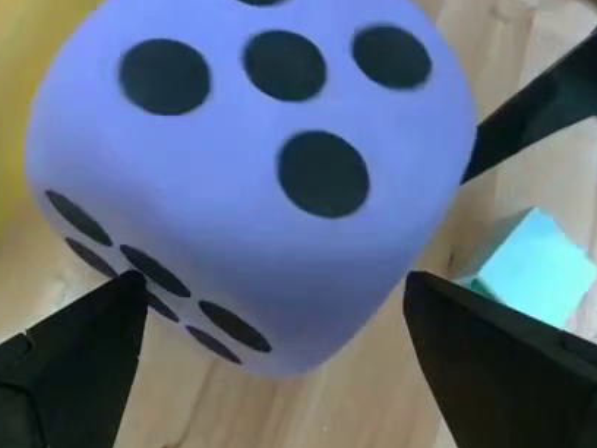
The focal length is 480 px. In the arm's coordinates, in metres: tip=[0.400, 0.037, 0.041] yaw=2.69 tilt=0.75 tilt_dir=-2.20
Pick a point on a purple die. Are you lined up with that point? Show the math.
Purple die: pixel (252, 128)
Where the gripper would land if lowered vertically: (284, 290)
Gap right in the picture: about -0.015 m
Gap up in the picture: about 0.019 m
Picture right, in the arm's axes = (cos(yaw), sin(yaw)) = (cos(2.69), sin(2.69)) = (-0.900, 0.436)
Picture up, in the arm's axes = (-sin(yaw), cos(yaw)) = (-0.436, -0.900)
Move = gap right * picture right + gap up * picture up = -0.015 * (-0.900, 0.436) + 0.019 * (-0.436, -0.900) = (0.005, -0.024) m
Goal = tip + move = (0.400, 0.037) + (0.005, -0.024) = (0.405, 0.013) m
Length of the move = sqrt(0.005^2 + (-0.024)^2) = 0.025 m
Lined up (within 0.02 m)? 0.025 >= 0.02, so no
